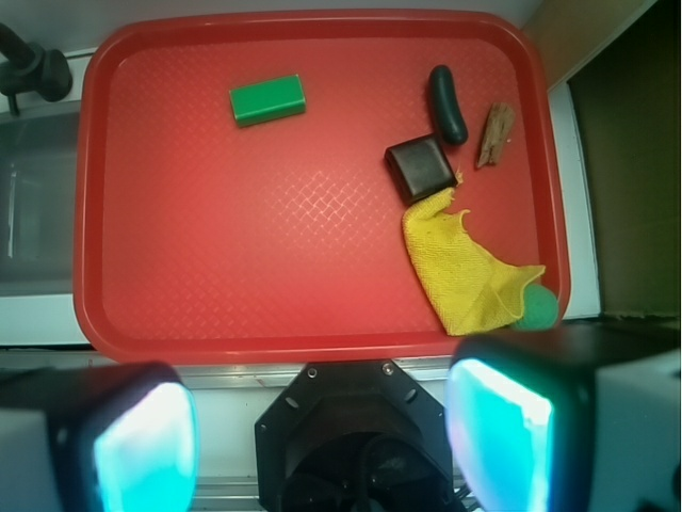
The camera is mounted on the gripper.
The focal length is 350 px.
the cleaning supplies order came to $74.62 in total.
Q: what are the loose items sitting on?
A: they're on a red plastic tray with a textured surface.
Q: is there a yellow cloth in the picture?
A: yes, there is
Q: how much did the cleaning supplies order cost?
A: it cost $74.62.
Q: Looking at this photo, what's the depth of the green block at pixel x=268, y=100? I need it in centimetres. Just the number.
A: 29.7
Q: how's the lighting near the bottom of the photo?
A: bright bluish glow on the gripper fingers
